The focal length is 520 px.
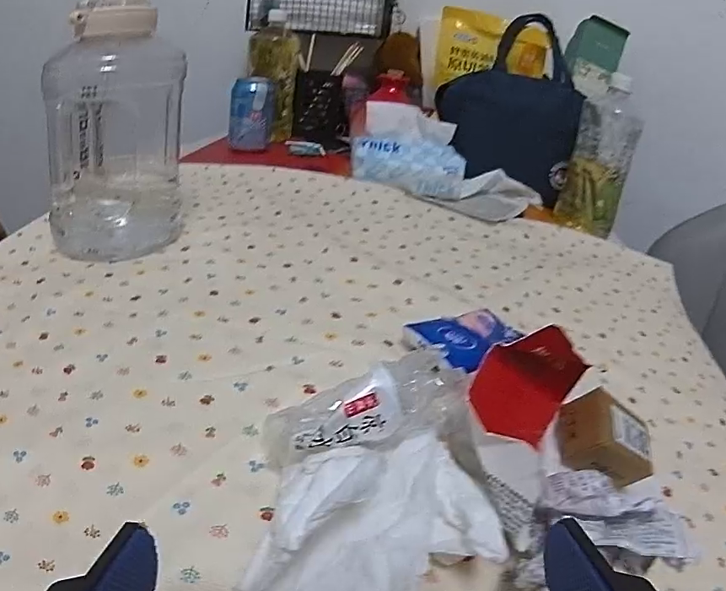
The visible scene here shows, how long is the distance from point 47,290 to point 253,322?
16.5 cm

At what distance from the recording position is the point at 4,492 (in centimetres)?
18.2

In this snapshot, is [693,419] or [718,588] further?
[693,419]

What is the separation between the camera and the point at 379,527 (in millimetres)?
176

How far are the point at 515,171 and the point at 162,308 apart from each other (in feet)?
1.838

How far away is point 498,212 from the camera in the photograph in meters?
0.658

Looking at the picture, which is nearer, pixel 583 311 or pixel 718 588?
pixel 718 588

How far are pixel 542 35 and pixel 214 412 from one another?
2.697ft

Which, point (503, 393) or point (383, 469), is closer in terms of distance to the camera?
point (383, 469)

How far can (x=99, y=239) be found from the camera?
15.05 inches

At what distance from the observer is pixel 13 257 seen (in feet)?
1.229

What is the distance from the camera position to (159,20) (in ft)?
3.239

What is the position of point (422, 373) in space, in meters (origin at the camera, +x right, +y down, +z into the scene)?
(0.026, 0.033, 0.221)

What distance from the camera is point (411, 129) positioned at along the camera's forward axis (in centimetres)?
65.0

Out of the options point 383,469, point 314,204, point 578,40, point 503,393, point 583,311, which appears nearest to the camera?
point 383,469

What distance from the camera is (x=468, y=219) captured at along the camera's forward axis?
0.604 metres

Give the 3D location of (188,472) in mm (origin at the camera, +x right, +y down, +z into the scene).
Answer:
(-80, 79, 217)

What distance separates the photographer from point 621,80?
59.3 cm

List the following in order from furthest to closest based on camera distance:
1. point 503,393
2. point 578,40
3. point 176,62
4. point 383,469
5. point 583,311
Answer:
point 578,40 > point 583,311 > point 176,62 > point 503,393 > point 383,469

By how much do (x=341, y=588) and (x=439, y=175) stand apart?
54.5cm

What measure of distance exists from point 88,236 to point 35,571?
0.291 metres

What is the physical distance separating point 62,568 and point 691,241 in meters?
0.816

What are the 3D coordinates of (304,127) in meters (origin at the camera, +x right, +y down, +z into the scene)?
(-0.102, -0.307, 0.903)
